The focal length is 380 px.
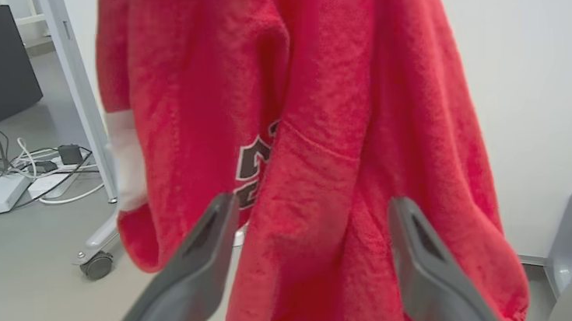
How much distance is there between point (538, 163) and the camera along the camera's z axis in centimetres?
60.2

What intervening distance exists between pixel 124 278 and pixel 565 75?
2.995 feet

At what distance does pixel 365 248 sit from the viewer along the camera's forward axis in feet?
0.419

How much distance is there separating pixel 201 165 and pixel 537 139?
24.84 inches

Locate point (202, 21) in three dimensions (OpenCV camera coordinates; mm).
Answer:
(-25, -42, 120)

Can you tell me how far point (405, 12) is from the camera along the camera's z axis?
0.114 metres

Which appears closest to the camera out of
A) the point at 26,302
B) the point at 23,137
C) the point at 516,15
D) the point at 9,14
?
the point at 516,15

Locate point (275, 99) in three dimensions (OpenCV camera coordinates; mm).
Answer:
(-3, -21, 131)

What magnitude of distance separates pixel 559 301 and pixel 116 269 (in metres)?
0.852

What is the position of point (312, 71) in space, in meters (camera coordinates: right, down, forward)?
(0.008, -0.028, 0.121)

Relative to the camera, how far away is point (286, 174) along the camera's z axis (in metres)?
0.126

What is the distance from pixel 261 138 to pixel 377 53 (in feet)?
0.154

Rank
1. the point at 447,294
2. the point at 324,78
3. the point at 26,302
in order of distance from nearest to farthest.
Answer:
the point at 447,294, the point at 324,78, the point at 26,302

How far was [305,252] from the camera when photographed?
129mm

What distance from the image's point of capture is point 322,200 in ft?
0.413

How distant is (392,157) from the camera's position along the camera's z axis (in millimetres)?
126

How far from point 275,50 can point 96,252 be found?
0.851 m

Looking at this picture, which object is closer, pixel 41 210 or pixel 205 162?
pixel 205 162

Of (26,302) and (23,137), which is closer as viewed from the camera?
(26,302)

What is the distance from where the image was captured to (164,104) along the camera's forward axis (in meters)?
0.126

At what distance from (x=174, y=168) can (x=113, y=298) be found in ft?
2.600

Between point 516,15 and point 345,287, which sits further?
point 516,15

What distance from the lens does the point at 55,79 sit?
87.92 inches
